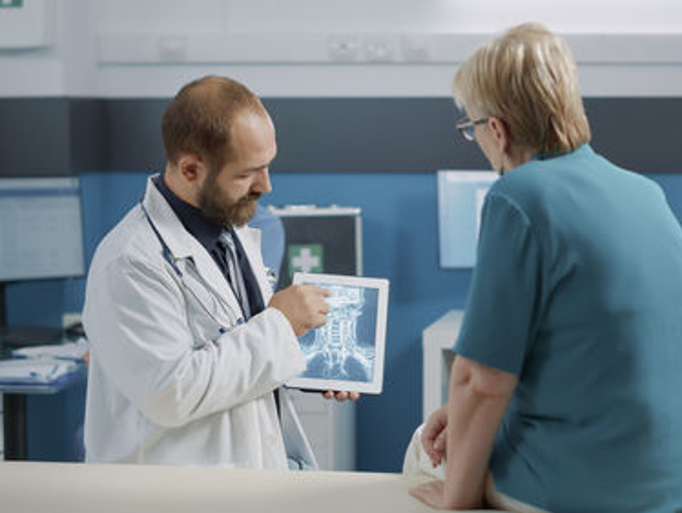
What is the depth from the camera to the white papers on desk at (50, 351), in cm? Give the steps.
Edge pixels: (12, 351), (88, 355)
True size across the line of sight ~ 24.1 cm
Size in pixels = sqrt((88 - 12)**2 + (355 - 351)**2) = 76 px
Focal length ~ 1060 px
Depth = focal length * true size / size in pixels = 1060 * 24.1 / 76 = 336.1 cm
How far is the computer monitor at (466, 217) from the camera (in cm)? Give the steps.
Edge pixels: (467, 170), (467, 268)
True size across the line of sight ~ 37.7 cm
Size in pixels = 268 - 170 = 98 px
Depth = focal length * true size / size in pixels = 1060 * 37.7 / 98 = 407.8 cm
